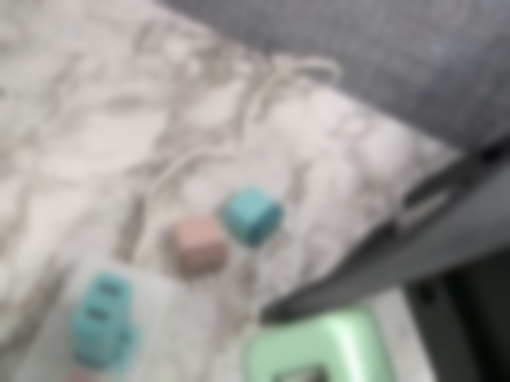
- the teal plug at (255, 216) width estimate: 5 centimetres
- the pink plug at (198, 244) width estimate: 4 centimetres
